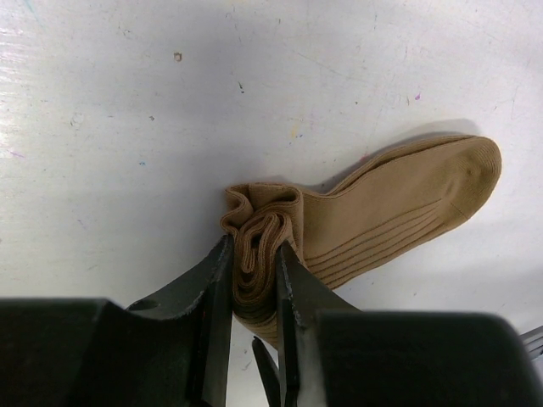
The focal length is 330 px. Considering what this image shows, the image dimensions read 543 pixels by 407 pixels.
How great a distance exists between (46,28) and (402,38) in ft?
0.46

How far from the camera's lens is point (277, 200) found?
149 mm

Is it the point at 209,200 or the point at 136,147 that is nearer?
the point at 136,147

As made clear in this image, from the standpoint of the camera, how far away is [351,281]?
0.22m

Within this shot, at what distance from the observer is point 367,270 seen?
20.7 cm

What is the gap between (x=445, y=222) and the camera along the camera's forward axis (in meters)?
0.22

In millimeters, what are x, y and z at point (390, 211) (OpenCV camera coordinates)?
(70, 3, 194)

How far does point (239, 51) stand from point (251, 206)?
63 mm

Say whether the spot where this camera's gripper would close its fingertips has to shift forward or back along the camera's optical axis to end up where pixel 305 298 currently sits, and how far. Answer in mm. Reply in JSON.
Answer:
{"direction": "back", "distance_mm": 67}

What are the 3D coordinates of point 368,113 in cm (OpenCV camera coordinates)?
(4.8, -4.5, 16.2)

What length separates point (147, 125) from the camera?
11.8 centimetres

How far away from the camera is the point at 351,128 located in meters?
0.16

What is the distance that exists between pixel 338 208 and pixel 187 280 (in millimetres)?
98

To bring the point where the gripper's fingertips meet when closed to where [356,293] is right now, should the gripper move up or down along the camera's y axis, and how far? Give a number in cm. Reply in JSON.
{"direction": "down", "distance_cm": 4.3}

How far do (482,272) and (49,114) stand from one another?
1.138ft

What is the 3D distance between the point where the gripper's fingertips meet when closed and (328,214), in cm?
4.3

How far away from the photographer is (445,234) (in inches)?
9.66

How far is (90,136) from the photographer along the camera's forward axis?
0.367ft

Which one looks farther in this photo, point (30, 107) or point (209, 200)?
point (209, 200)

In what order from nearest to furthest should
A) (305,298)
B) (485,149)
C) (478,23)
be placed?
1. (305,298)
2. (478,23)
3. (485,149)

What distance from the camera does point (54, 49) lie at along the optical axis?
0.10 m

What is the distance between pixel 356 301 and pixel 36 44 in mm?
219

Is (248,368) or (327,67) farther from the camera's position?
(248,368)

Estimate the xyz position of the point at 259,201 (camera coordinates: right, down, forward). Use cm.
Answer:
(-0.5, -0.2, 14.7)

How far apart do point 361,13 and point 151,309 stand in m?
0.14

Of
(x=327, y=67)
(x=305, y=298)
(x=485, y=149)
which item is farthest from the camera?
(x=485, y=149)

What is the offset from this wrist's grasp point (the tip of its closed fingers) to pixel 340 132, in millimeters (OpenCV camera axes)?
(40, -53, 10)
